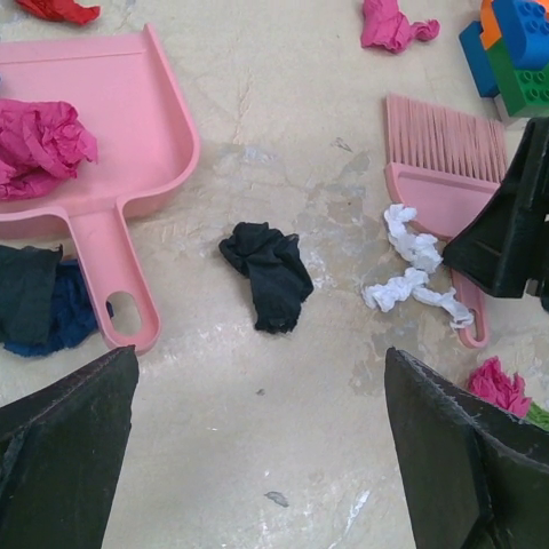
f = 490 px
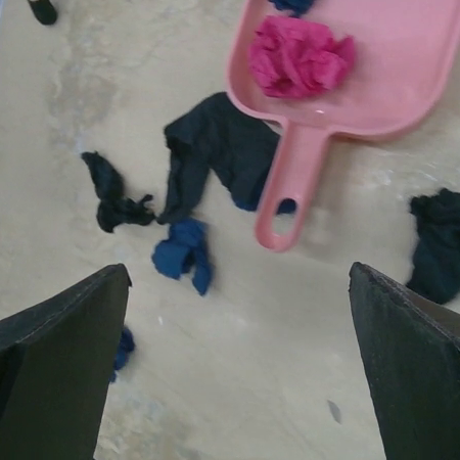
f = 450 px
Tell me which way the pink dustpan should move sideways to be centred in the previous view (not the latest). right
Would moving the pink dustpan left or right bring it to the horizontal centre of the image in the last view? left
